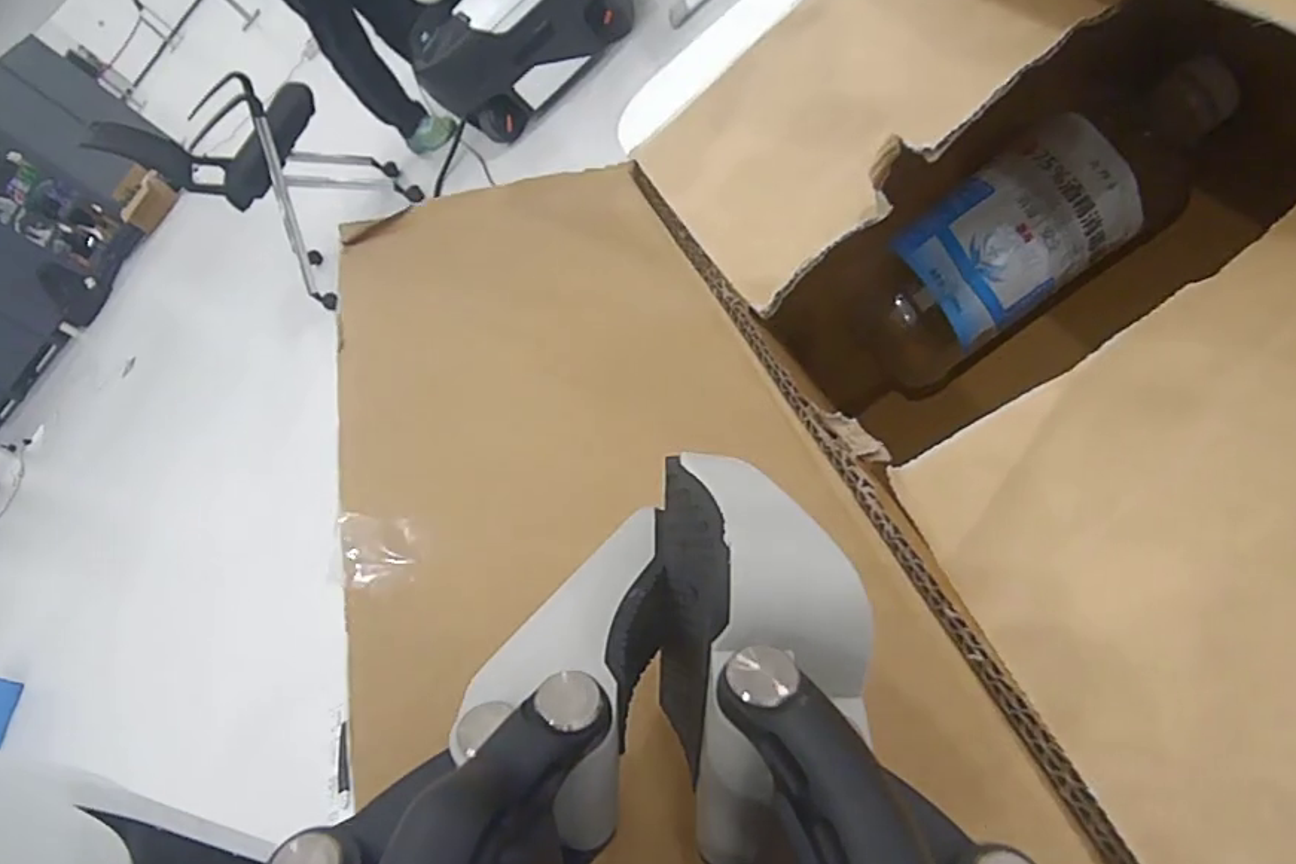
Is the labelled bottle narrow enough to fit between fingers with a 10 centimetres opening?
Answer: yep
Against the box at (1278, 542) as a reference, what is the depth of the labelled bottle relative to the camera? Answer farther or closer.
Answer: farther
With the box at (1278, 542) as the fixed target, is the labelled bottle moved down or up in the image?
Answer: down
